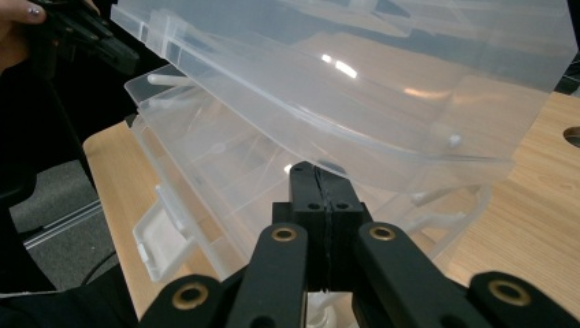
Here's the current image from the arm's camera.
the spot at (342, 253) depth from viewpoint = 0.078 metres
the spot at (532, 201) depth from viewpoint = 0.304 metres
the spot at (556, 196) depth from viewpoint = 0.305 metres
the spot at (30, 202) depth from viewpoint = 1.442 metres
